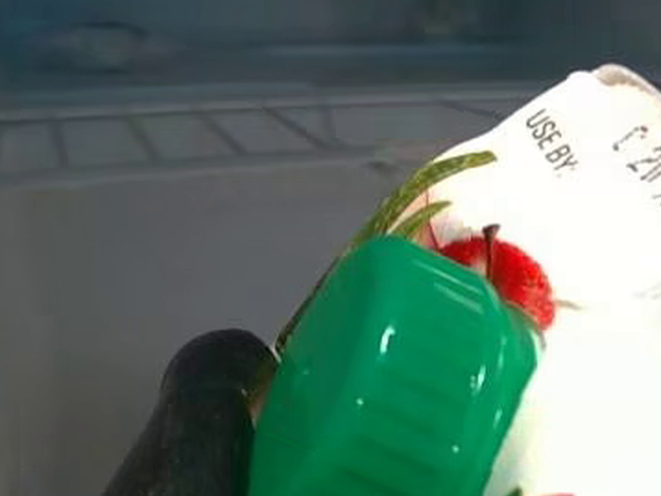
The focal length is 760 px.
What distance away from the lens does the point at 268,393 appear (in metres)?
0.070

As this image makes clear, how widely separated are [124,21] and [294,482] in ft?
1.446

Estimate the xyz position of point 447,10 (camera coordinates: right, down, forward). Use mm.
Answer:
(76, -156, 510)

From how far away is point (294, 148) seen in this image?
0.895 feet

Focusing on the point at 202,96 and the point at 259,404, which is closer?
the point at 259,404

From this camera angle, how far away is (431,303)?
64 millimetres

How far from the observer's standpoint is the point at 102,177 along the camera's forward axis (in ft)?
0.818

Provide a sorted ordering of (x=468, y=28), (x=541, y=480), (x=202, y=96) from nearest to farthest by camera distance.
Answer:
(x=541, y=480), (x=202, y=96), (x=468, y=28)

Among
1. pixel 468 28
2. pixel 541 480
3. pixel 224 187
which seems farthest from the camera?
pixel 468 28

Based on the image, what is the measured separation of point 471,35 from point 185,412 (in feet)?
1.577

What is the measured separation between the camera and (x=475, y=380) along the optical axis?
62mm

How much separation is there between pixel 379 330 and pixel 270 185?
0.686ft

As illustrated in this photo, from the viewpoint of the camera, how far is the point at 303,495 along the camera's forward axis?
6.0 centimetres

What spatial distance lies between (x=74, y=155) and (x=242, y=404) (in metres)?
0.220

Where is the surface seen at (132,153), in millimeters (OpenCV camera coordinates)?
(-73, -34, 270)

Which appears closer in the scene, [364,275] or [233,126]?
[364,275]

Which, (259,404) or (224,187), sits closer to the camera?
(259,404)

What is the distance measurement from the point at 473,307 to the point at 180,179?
0.203m

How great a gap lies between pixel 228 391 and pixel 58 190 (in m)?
0.196

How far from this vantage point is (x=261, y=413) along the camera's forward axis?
0.226 feet

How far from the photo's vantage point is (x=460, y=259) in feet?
0.236

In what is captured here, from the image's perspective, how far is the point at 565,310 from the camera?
6.9 cm

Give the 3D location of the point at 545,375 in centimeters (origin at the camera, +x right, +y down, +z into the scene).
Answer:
(1.9, 1.1, 6.7)
